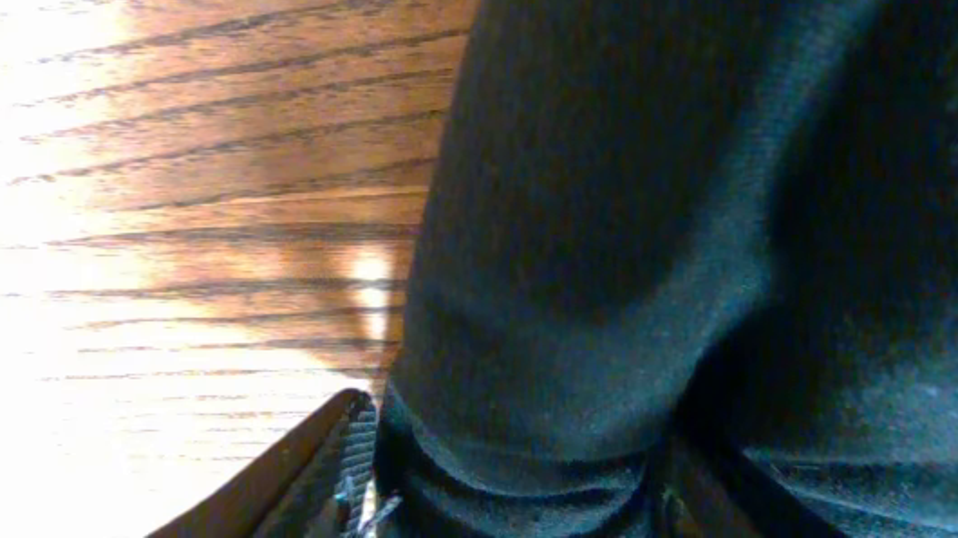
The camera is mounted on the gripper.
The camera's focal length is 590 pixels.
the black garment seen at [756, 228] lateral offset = Right by 3.5 centimeters.
